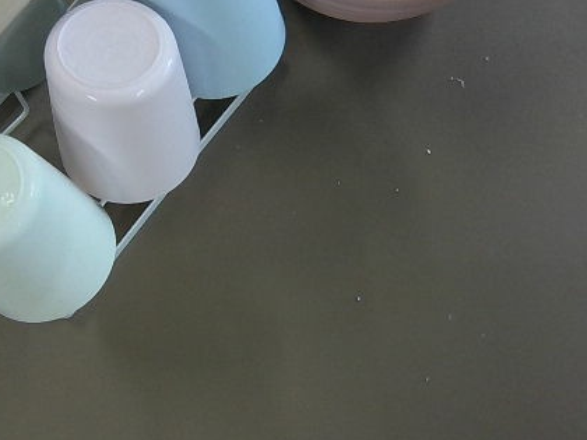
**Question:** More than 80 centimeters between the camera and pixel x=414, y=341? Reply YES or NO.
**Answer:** NO

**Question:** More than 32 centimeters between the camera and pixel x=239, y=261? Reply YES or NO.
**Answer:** YES

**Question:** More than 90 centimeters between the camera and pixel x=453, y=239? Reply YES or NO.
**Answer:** NO

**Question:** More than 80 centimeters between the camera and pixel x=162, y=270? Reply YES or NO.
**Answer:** NO

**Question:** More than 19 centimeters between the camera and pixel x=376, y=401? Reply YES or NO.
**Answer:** YES

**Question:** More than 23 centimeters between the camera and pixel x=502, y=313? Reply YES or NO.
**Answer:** YES

